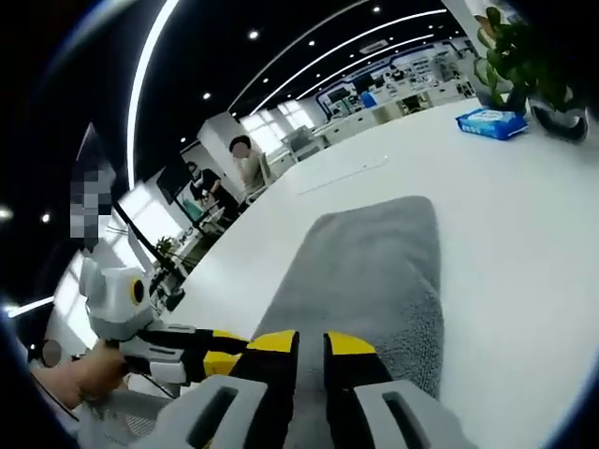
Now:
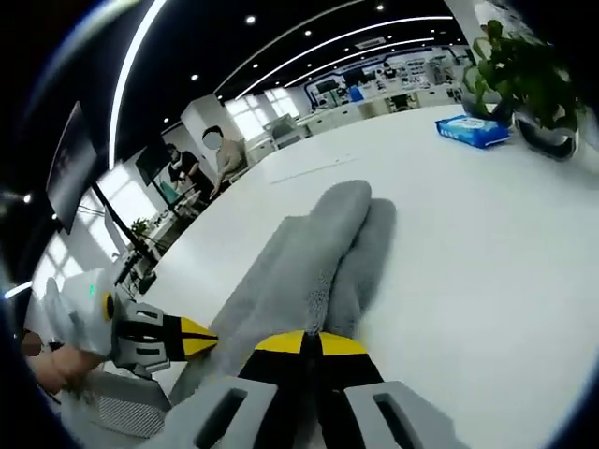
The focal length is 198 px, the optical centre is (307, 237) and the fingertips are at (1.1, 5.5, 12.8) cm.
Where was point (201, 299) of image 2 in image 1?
[234, 316]
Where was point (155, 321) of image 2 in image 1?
[186, 330]
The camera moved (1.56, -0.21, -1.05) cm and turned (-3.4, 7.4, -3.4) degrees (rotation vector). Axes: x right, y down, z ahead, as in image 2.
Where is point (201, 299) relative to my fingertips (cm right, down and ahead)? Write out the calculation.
Match in image 1: (234, 316)
Lens distortion: too large to triangulate
Depth by eye ≈ 28.4 cm
Right of the camera ≈ -17.7 cm
Down from the camera ≈ 10.4 cm
From the fingertips = (right, down, depth) - fingertips = (-17.7, 10.4, 28.4) - (1.1, 5.5, 12.8) = (-18.8, 4.9, 15.6) cm
Is that point where the fingertips would close? no
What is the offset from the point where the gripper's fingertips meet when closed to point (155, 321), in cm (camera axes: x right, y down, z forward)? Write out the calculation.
Match in image 1: (186, 330)
Lens distortion: too large to triangulate
Depth by eye ≈ 15.6 cm
Right of the camera ≈ -16.8 cm
Down from the camera ≈ 9.3 cm
From the fingertips = (right, down, depth) - fingertips = (-16.8, 9.3, 15.6) - (1.1, 5.5, 12.8) = (-17.9, 3.8, 2.8) cm
Is that point where the fingertips would close? no
